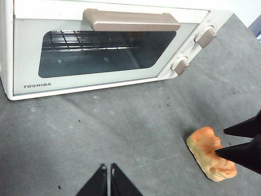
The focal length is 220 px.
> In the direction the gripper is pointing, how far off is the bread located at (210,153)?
About 0.247 m
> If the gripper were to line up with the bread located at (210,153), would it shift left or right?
Right
